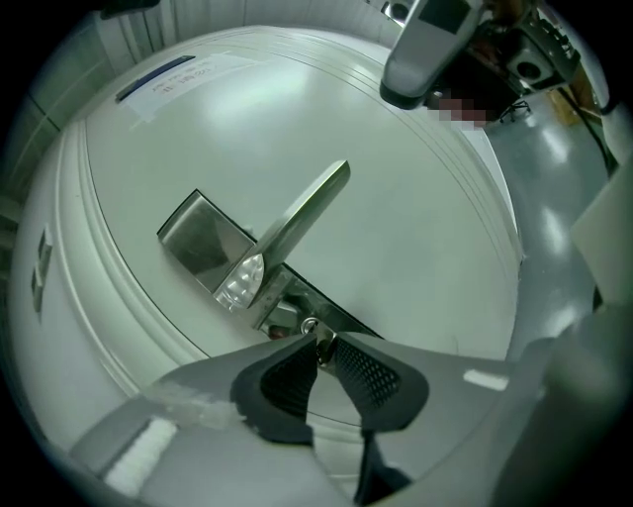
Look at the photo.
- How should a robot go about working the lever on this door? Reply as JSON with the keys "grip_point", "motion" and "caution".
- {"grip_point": "near the free end of the lever", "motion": "turn the lever about its pivot, then push or pull the door gently", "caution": "ease off if the lever resists, as it may be locked"}
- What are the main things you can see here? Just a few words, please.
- Door, metal lever and plate, key, paper sheet, gripper
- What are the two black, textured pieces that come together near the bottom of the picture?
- They are the padded fingertips of a gripper.
- depth of the point at column 352, row 283
- Approximately 15.8 cm
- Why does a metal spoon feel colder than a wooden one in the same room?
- Metal conducts heat away from your hand faster than wood does, so it feels colder even at the same temperature.
